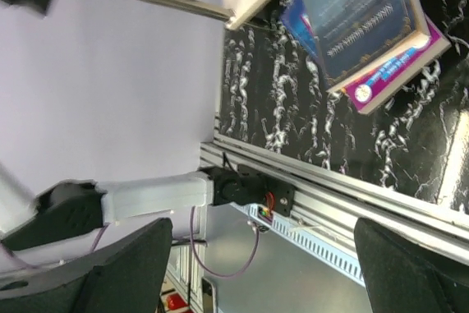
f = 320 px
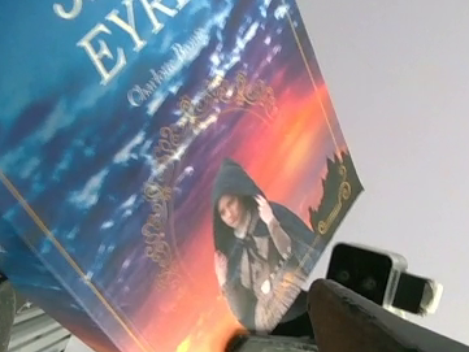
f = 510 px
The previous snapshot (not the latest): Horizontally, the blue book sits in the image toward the right.
